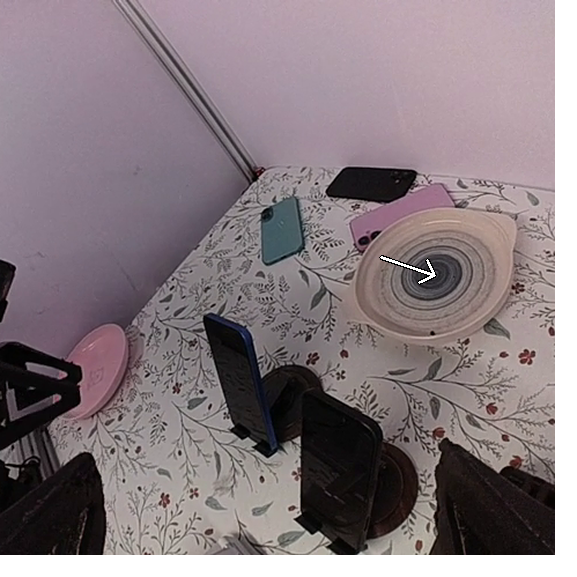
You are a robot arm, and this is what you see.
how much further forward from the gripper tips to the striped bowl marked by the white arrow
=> 0.311 m in the pointing direction.
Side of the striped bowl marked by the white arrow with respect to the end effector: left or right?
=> Easy: right.
